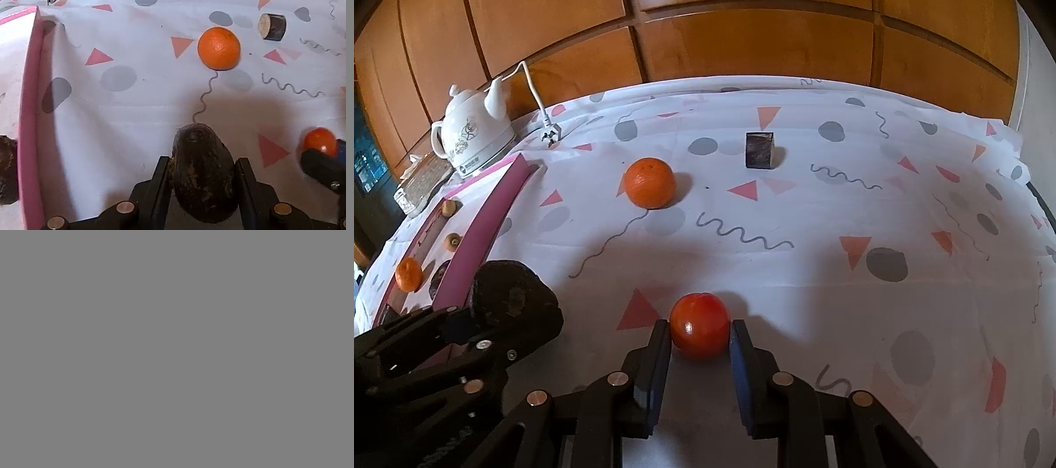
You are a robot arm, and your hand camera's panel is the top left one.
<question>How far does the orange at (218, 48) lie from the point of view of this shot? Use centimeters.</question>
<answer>That's 19.7cm.</answer>
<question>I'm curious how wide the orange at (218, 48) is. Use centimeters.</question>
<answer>3.9cm, roughly.</answer>
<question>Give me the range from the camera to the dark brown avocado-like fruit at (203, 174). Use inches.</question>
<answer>3.8in or so.</answer>
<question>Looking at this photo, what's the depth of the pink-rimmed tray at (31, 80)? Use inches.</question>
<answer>Around 5.5in.</answer>
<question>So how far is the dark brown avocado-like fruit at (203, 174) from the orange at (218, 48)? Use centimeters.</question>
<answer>Looks like 12.8cm.</answer>
